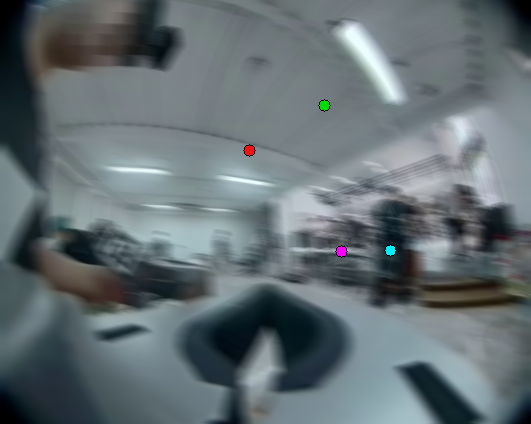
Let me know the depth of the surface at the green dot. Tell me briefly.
1.64 meters or so.
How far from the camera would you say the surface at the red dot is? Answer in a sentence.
The depth is 2.50 meters.
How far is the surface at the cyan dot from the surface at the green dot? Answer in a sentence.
The distance is about 2.22 meters.
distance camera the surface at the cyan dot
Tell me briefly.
1.46 meters or so.
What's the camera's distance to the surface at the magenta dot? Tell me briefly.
Around 2.56 meters.
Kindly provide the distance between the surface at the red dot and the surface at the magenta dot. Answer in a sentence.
The distance is about 2.69 meters.
